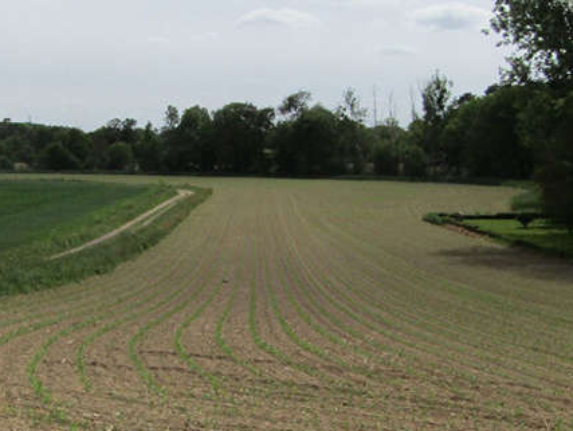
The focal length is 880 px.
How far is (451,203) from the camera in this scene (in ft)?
246

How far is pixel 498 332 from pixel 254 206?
51415mm

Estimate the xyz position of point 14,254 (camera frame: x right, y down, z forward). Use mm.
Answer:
(-8939, 1293, 27905)

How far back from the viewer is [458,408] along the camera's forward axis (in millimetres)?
10654

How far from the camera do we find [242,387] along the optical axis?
11.4 m

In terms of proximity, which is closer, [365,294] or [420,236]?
[365,294]

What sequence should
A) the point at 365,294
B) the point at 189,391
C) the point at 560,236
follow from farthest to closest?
the point at 560,236 > the point at 365,294 > the point at 189,391

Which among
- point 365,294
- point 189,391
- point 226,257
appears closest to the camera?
point 189,391

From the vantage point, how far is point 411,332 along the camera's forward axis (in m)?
16.8

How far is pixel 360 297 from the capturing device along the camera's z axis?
2245 cm

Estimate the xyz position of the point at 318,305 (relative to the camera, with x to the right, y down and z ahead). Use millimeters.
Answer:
(705, 2107, 20642)

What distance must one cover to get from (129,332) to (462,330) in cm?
635

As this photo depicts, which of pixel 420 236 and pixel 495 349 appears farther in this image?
pixel 420 236

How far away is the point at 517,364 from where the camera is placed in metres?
13.8

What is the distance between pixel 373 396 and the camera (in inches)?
439

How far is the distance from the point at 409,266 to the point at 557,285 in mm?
5682

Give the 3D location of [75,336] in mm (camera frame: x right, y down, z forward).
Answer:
(-3719, 2137, 15110)

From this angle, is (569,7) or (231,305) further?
(569,7)

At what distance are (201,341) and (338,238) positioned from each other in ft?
95.6

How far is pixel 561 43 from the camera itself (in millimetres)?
41382

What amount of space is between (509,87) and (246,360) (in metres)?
36.2

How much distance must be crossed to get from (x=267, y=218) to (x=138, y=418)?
154 ft

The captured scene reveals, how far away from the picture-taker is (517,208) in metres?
56.5
